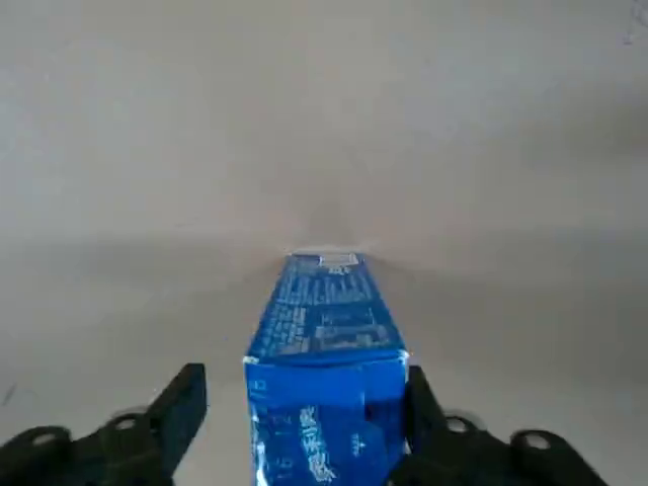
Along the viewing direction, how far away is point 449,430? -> 3.9 inches
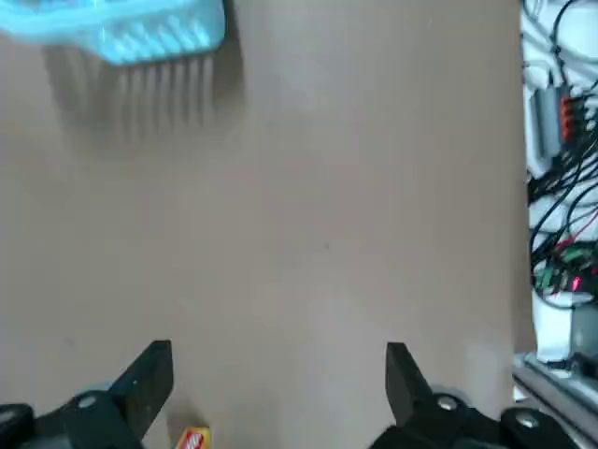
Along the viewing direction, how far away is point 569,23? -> 19.6 inches
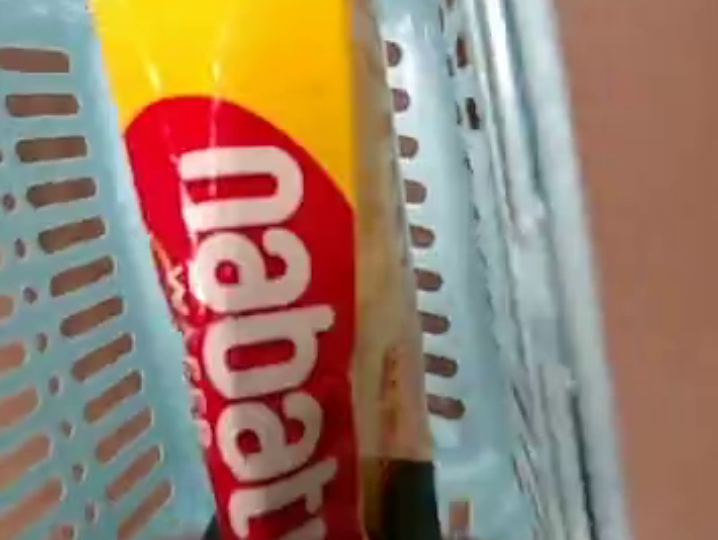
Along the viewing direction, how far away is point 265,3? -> 3.3 inches
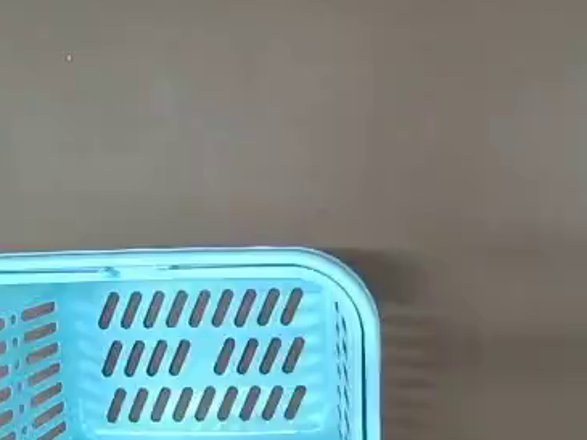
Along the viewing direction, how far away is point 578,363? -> 22.3 inches
